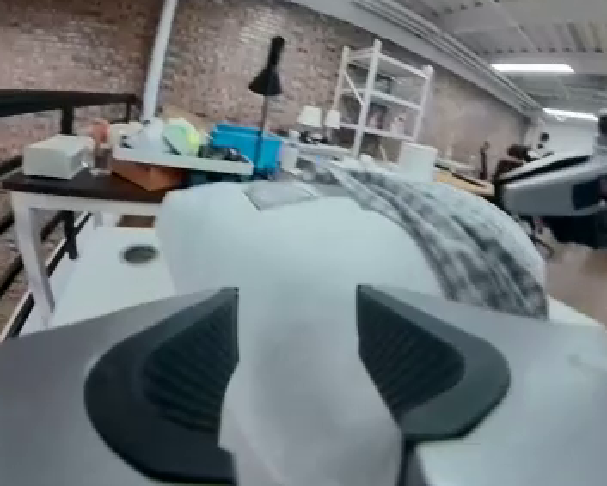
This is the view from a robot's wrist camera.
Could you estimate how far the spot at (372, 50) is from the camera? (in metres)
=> ~2.28m
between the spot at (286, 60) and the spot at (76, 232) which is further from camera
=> the spot at (286, 60)
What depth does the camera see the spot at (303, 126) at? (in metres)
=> ~2.87m
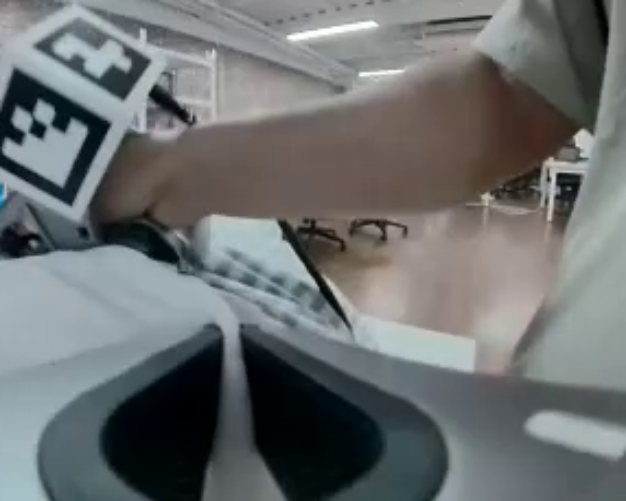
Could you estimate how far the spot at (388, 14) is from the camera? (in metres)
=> ~3.86m
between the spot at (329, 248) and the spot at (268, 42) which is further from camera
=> the spot at (268, 42)
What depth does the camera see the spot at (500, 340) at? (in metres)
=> ~2.12m
